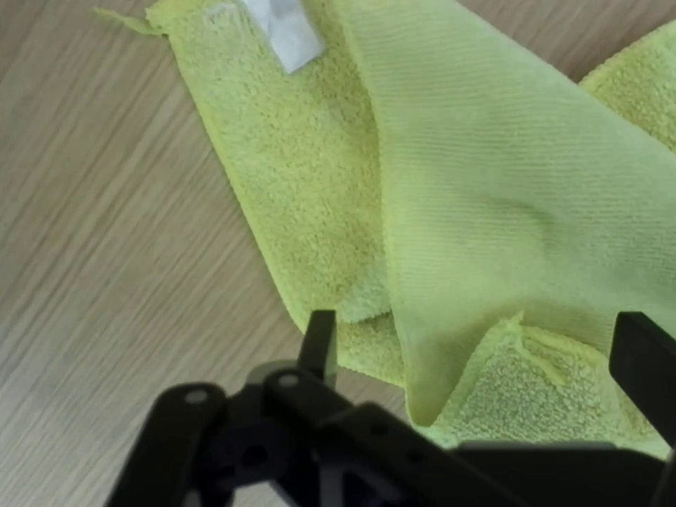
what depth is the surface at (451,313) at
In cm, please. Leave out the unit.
18.5

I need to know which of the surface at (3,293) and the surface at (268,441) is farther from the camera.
surface at (3,293)

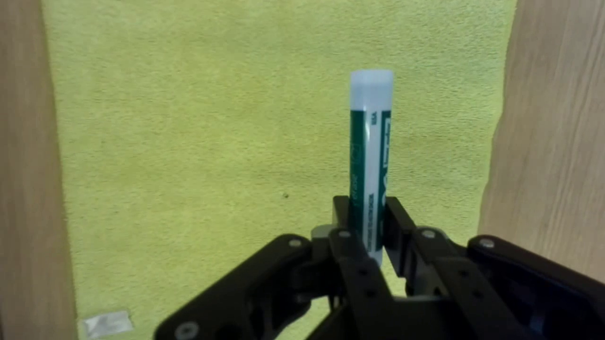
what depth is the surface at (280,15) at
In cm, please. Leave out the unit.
23.4

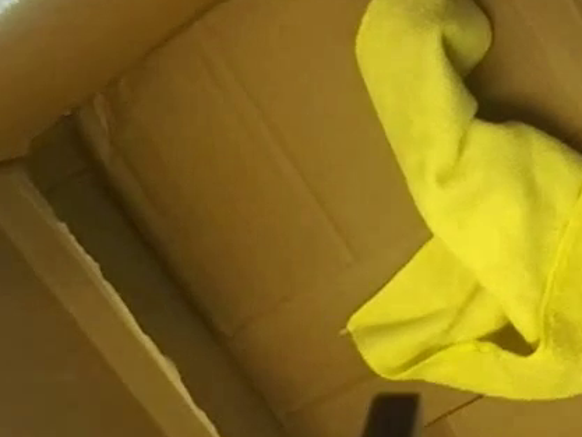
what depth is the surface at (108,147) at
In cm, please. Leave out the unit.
67.4

